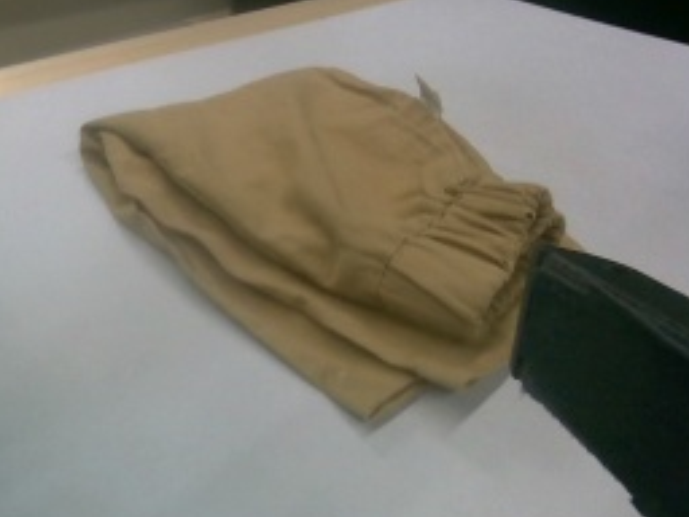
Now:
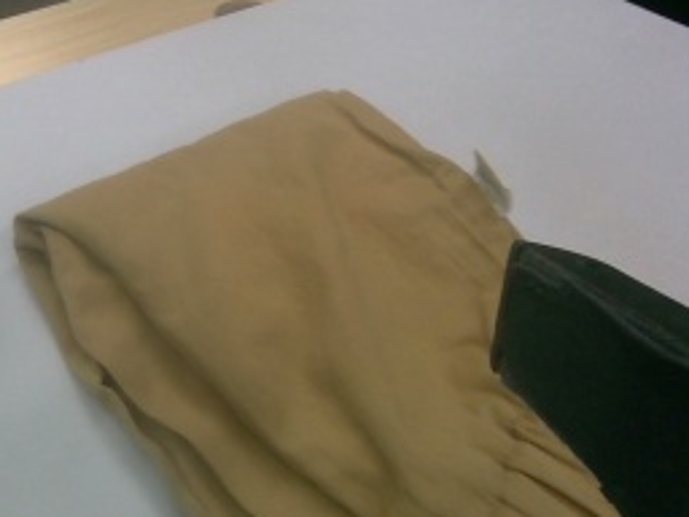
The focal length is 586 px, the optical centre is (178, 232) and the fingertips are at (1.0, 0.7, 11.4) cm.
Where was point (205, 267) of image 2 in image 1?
[213, 149]
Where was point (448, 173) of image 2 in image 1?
[400, 99]
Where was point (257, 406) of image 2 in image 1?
[243, 214]
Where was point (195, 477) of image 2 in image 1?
[198, 261]
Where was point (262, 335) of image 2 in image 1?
[252, 183]
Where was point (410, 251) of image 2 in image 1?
[370, 148]
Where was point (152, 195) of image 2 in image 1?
[178, 115]
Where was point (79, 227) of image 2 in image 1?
[125, 128]
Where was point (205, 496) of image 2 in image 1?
[206, 271]
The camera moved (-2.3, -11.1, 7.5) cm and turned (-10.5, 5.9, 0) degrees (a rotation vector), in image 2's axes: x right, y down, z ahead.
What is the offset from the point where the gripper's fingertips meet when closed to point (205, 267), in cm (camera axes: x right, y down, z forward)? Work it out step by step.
In image 1: (213, 149)
Lens distortion: small
With the camera's turn undone = (213, 149) rotated by (10.5, -5.9, 0) degrees = (153, 35)
Disparity in y = 35 - 267 = -232 px
Pixels from centre = 35 - 232 = -197 px
Depth = (focal length * move down - pixels from centre * move ahead) / disparity = (586 * (-11.1) - (-197) * 7.5) / (-232) = (-6504.6 - (-1477.5)) / (-232) = -5027.1 / (-232) = 21.7 cm
Right of the camera = (x - centre x) * depth / focal length = (205 - 178) * 21.7 / 586 = 1.0 cm
Down from the camera = (y - centre y) * depth / focal length = (267 - 232) * 21.7 / 586 = 1.3 cm
From the fingertips = (right, down, depth) - fingertips = (1.0, 1.3, 21.7) - (1.0, 0.7, 11.4) = (0.0, 0.6, 10.3) cm
Is that point where the fingertips would close? no
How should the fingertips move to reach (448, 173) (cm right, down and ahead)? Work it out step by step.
In image 1: (400, 99)
Lens distortion: small
With the camera's turn undone = (400, 99) rotated by (10.5, -5.9, 0) degrees = (344, -13)
Disparity in y = -13 - 173 = -186 px
Pixels from centre = -13 - 232 = -245 px
Depth = (focal length * move down - pixels from centre * move ahead) / disparity = (586 * (-11.1) - (-245) * 7.5) / (-186) = (-6504.6 - (-1837.5)) / (-186) = -4667.1 / (-186) = 25.1 cm
Right of the camera = (x - centre x) * depth / focal length = (448 - 178) * 25.1 / 586 = 11.6 cm
Down from the camera = (y - centre y) * depth / focal length = (173 - 232) * 25.1 / 586 = -2.5 cm
From the fingertips = (right, down, depth) - fingertips = (11.6, -2.5, 25.1) - (1.0, 0.7, 11.4) = (10.6, -3.2, 13.7) cm
Is that point where the fingertips would close? no
